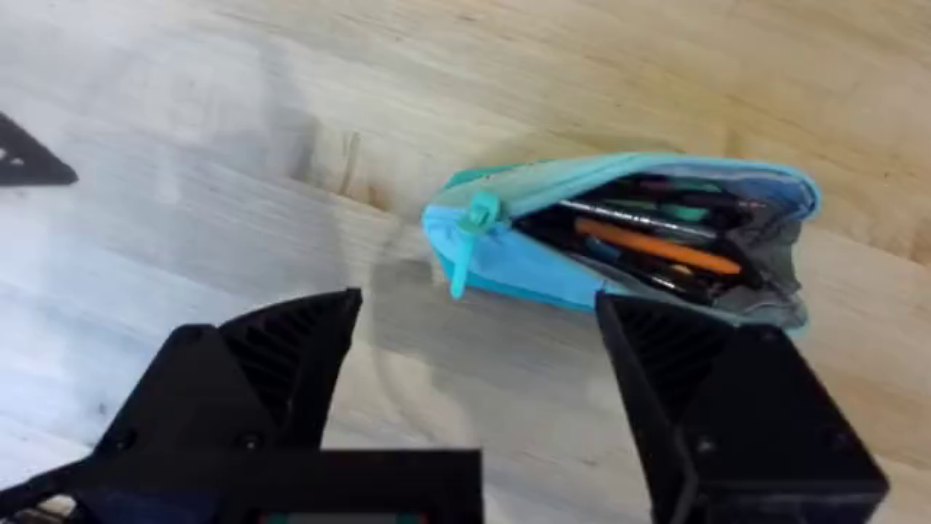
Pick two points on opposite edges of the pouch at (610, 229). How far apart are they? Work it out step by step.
Real span ≈ 22.6 cm
Edges: (424, 212), (792, 247)
Apparent span = √((792 - 424)² + (247 - 212)²) = 370 px
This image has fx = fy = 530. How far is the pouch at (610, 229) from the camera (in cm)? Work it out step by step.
Distance = focal length × real span / apparent span = 530 × 22.6 / 370 = 32.4 cm
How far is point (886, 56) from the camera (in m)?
0.37
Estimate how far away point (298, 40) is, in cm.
37.4
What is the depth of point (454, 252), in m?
0.34
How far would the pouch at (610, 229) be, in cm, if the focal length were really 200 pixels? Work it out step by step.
Distance = focal length × real span / apparent span = 200 × 22.6 / 370 = 12.2 cm
